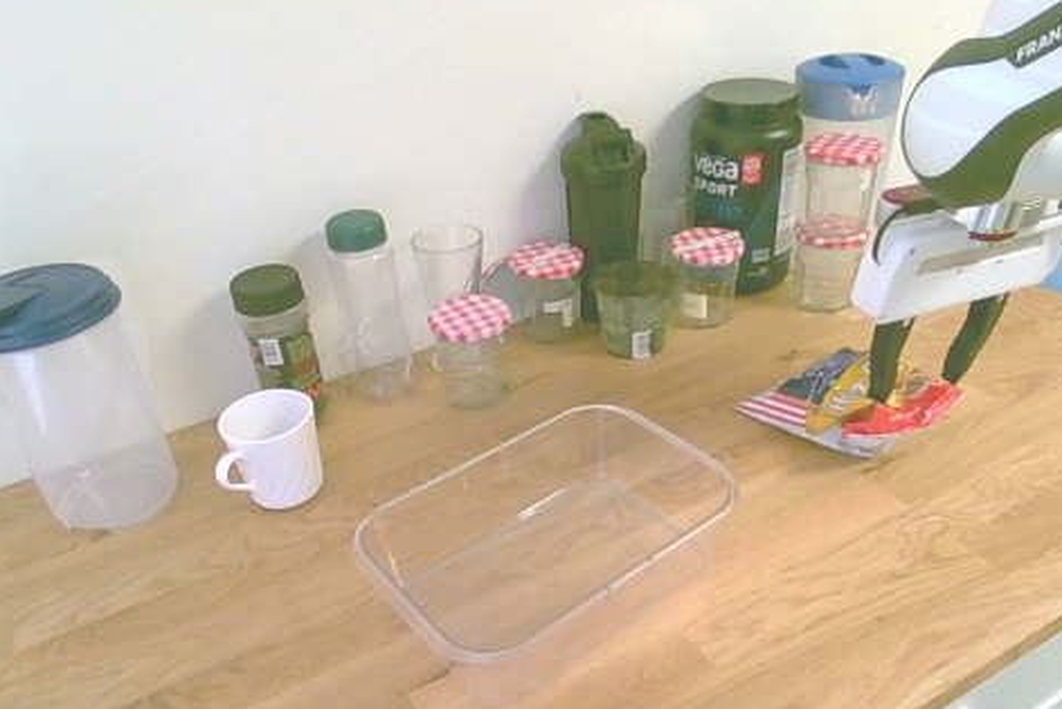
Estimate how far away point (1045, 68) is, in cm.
47.7
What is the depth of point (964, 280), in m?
0.718
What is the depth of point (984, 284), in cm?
73.2
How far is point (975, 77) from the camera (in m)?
0.519
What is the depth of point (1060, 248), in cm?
74.4
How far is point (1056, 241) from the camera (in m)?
0.739
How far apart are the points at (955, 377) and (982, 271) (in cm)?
12.6
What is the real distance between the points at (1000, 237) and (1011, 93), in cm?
21.1
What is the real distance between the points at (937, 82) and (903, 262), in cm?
15.7
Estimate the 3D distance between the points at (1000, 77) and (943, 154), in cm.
5.1
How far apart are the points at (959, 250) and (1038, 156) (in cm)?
18.1
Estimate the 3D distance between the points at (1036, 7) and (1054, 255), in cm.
23.3
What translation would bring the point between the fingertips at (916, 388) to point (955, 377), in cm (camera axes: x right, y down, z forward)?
3.8, -1.1, 0.7
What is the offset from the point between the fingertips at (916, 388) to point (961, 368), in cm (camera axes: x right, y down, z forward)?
3.9, -1.8, -0.2
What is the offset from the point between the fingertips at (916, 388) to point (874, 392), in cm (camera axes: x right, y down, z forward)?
-4.6, 0.5, -1.9
